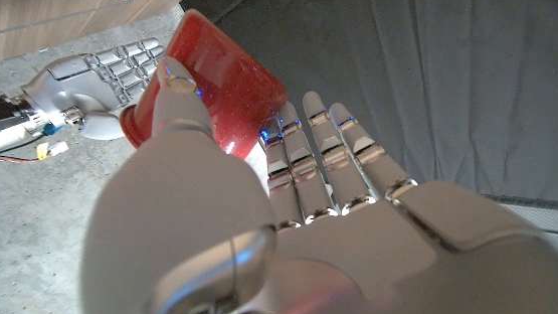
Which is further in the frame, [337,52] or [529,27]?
[337,52]

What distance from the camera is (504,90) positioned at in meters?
0.496

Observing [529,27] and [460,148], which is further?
[460,148]

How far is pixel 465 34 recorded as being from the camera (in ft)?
1.577

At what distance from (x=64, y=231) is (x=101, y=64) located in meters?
0.688

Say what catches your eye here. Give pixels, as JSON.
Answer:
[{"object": "cup", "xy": [210, 76]}]

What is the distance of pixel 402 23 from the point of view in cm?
53.3

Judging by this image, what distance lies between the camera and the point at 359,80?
26.74 inches

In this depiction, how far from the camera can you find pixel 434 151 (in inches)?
26.50

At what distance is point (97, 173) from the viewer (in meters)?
0.828

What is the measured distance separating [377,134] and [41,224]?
1.112 meters

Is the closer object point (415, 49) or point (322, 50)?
point (415, 49)

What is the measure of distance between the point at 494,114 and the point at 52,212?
1308mm

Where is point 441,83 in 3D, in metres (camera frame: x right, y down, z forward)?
(0.423, -0.176, 0.558)

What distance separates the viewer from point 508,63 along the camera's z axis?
467mm

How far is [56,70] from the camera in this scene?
0.350 metres

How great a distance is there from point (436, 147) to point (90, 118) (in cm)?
83.6

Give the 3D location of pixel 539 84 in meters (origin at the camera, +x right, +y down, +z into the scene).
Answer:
(0.566, -0.146, 0.457)
